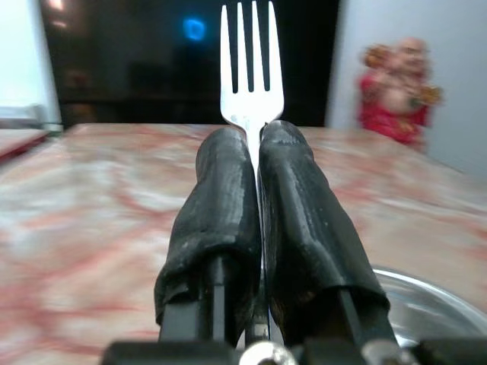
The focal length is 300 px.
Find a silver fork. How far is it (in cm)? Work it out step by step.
Location: (246, 109)
Endpoints: (221, 91), (282, 91)
Apparent size = 282 − 221 = 61 px
Real size ≈ 2.3 cm
Distance = focal length × real size / apparent size = 300 × 2.3 / 61 = 11.3 cm
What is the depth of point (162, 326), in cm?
6.3
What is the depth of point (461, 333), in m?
0.192
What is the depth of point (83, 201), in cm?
41.0
